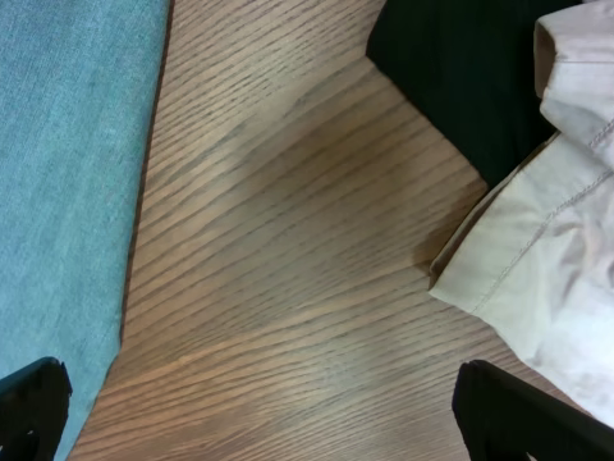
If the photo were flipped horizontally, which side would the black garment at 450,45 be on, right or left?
left
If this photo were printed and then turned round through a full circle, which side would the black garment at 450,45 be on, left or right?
right
